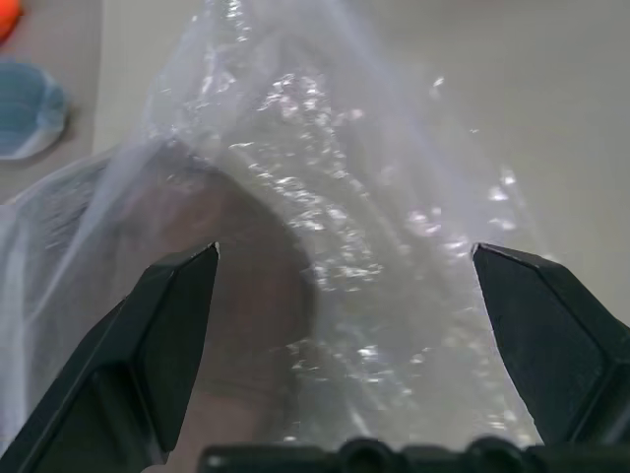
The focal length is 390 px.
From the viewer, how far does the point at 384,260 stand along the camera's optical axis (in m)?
0.149

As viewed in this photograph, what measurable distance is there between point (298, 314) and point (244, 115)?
0.335 feet

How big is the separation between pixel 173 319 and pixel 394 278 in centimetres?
9.2

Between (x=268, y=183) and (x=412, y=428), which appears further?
(x=268, y=183)

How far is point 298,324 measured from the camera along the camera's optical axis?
14.3 centimetres

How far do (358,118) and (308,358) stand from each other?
0.100 metres

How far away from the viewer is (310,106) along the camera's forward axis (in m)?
0.177

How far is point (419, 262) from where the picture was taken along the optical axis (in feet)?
0.469

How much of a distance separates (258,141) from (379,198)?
65 mm

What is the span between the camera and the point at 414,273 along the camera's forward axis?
14.3cm

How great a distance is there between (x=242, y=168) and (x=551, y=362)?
141 millimetres

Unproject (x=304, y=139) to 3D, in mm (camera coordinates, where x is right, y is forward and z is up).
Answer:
(-5, 174, 43)

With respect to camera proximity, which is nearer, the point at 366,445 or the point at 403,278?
the point at 366,445

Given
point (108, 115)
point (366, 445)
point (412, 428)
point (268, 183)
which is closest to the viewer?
point (366, 445)

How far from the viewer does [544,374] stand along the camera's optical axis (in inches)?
2.90

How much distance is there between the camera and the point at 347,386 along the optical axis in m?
0.136

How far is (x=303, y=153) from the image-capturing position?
0.172 meters

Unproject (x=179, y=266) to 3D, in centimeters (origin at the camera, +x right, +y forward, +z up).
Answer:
(-2.7, 7.9, -0.6)

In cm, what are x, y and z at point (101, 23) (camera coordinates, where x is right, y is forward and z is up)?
(-15.6, 28.3, 15.7)

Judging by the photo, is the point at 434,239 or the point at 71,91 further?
the point at 71,91

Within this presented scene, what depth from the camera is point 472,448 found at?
56 mm

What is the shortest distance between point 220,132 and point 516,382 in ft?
0.529

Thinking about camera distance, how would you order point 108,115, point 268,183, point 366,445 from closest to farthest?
point 366,445
point 268,183
point 108,115
